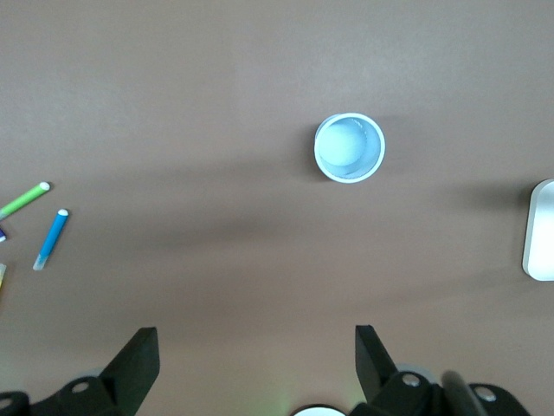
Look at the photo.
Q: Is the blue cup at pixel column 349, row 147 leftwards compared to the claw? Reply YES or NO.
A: NO
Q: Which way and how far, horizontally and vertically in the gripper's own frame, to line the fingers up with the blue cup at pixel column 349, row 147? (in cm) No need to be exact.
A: 12 centimeters to the right, then 11 centimeters up
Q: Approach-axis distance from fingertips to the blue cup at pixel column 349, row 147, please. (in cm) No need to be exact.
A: approximately 37 centimeters
